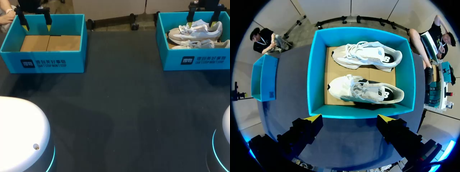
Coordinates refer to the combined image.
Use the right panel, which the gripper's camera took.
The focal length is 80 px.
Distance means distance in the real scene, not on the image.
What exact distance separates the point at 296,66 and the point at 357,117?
1.343 feet

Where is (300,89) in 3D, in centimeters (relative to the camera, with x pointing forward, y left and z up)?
(34.2, 26.4, -0.8)

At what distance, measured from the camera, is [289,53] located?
339 millimetres

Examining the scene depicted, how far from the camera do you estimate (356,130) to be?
34.5 centimetres

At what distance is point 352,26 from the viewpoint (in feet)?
3.641

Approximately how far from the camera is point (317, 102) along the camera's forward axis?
10.31 inches

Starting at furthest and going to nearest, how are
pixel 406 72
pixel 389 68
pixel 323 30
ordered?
pixel 389 68 → pixel 406 72 → pixel 323 30

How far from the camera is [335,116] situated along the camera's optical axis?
0.202 metres

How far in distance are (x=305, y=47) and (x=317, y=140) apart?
561 mm

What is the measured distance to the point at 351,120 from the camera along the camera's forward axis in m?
0.344

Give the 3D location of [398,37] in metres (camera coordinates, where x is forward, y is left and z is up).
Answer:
(0.209, -0.197, 0.206)

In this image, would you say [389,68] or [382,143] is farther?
[382,143]

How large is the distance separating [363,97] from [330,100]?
17.3 cm

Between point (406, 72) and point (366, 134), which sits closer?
point (406, 72)

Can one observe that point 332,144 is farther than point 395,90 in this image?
Yes

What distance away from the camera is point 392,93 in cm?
28.9

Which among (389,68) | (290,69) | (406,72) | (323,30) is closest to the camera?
(323,30)

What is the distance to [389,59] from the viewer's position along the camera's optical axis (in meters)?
0.290

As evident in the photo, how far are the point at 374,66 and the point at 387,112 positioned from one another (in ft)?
0.709

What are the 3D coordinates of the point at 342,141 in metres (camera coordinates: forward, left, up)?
(0.345, 0.040, -0.300)

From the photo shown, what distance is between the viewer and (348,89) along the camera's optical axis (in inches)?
9.96

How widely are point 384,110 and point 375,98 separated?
6.2 centimetres

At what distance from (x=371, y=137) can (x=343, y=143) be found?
0.534 ft
